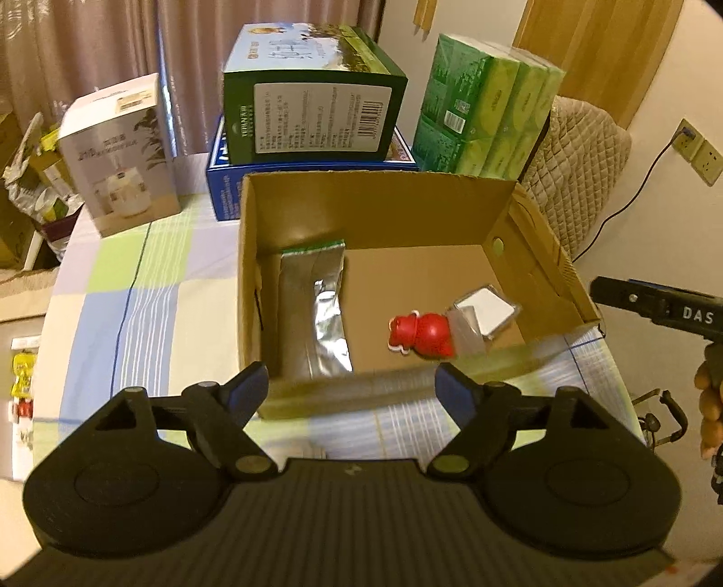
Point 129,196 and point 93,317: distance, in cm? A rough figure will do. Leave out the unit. 16
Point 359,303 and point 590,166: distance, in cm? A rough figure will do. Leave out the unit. 72
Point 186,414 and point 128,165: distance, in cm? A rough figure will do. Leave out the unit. 39
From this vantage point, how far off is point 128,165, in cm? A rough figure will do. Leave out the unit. 33
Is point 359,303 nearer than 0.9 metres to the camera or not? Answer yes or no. Yes.
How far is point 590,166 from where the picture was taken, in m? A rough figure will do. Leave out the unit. 0.66
